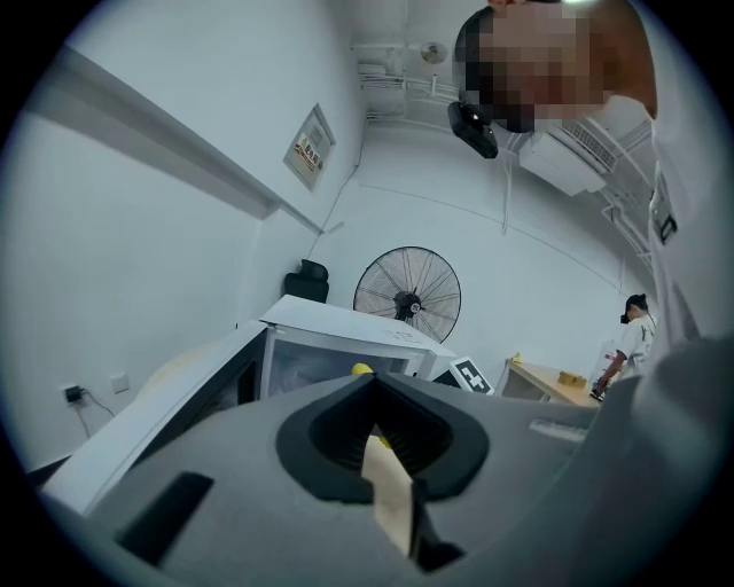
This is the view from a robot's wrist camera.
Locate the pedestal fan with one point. (408, 296)
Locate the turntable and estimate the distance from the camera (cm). I'd need a view that shows the turntable, and this one doesn't.
